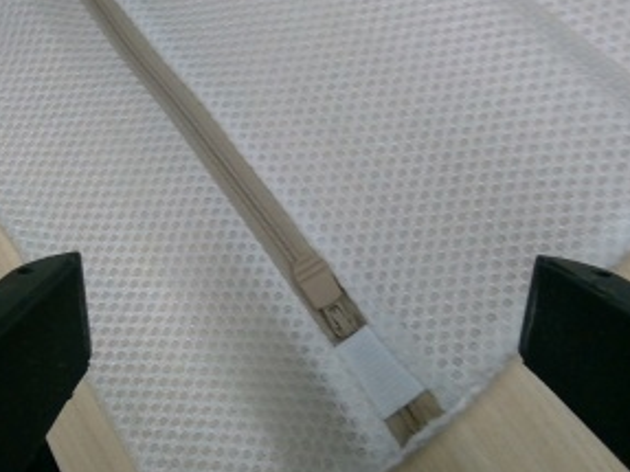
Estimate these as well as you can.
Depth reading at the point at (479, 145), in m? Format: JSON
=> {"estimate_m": 0.160}
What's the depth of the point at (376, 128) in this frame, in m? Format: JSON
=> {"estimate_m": 0.163}
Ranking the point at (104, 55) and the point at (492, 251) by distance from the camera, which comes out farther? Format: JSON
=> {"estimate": "point at (104, 55)"}
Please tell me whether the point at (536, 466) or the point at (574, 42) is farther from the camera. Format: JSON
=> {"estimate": "point at (574, 42)"}
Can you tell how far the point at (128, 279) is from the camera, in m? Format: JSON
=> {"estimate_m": 0.157}
